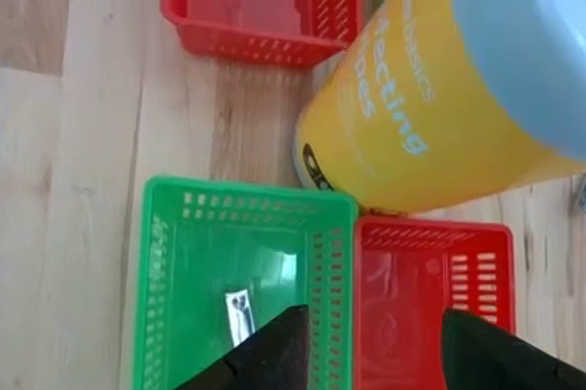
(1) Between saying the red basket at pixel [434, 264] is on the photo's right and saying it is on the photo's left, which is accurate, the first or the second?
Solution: the first
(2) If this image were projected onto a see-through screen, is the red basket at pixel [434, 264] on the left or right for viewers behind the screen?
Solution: left
